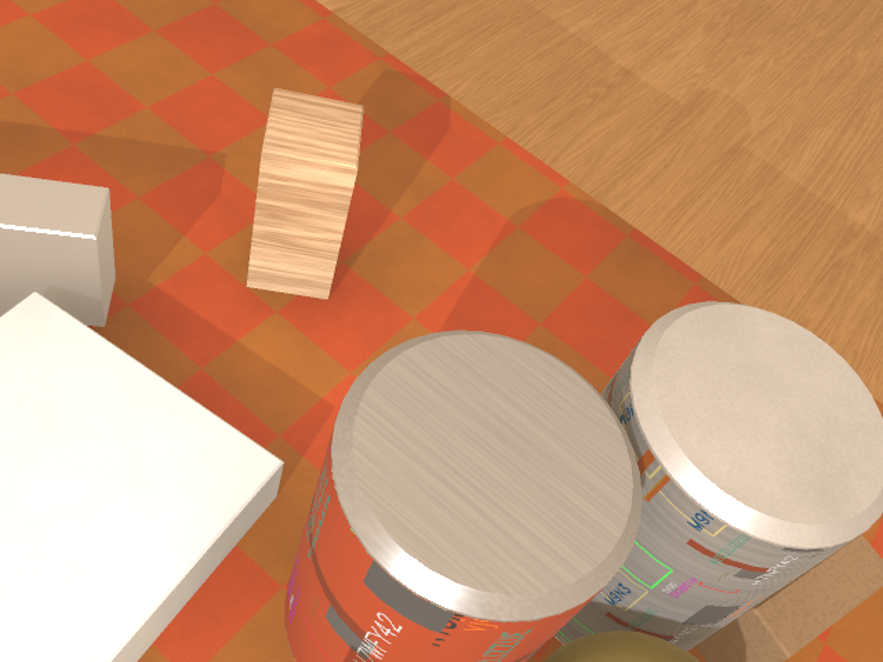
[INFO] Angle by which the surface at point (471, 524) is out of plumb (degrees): 90 deg
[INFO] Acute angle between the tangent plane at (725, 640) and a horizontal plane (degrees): 90 deg
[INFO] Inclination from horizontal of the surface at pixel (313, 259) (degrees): 90 deg
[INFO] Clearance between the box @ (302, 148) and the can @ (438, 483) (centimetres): 9.0 cm
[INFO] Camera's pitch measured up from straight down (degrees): 39 deg
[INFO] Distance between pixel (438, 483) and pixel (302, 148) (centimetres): 14.7 cm
